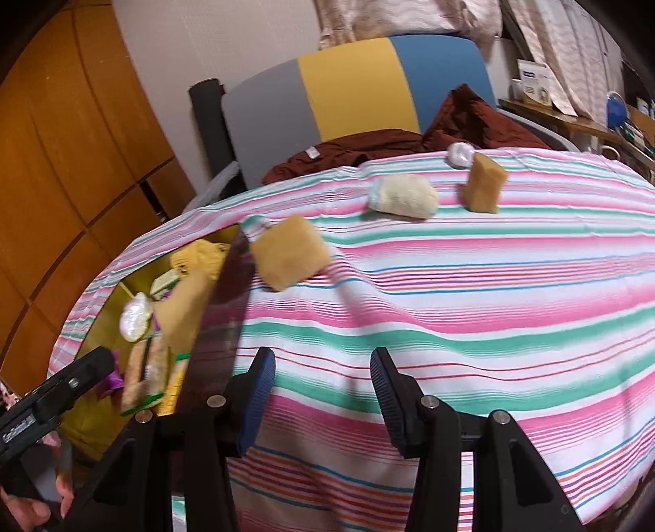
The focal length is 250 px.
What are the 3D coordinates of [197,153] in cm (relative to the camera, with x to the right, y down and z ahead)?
(-74.5, -67.0, 122.7)

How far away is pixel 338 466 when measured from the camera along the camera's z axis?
0.362 ft

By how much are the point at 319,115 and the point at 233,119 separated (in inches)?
14.84

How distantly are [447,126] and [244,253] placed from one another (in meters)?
0.79

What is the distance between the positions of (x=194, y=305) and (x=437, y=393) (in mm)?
205

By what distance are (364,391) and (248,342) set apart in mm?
109

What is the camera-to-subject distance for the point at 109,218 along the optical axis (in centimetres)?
75.6

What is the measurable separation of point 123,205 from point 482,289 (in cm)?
126.8

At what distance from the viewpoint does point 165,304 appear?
0.672 ft

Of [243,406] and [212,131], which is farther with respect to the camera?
[212,131]

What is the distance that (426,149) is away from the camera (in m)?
0.71

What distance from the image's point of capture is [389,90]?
756 mm

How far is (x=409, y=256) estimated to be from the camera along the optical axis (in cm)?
22.6

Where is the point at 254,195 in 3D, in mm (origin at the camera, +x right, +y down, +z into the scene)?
(-146, -144, 482)

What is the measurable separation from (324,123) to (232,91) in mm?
459

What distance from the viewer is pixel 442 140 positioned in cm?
51.8

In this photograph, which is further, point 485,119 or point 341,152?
point 341,152

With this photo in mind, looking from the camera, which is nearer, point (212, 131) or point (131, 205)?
point (131, 205)

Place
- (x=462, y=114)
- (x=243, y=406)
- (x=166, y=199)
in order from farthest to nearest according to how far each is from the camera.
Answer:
(x=166, y=199) > (x=462, y=114) > (x=243, y=406)

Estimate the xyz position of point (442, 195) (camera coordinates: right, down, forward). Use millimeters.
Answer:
(148, -93, 293)

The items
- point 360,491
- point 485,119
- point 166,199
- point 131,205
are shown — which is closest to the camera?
point 360,491

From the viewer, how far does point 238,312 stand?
0.22m

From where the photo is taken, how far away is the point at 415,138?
2.595 ft
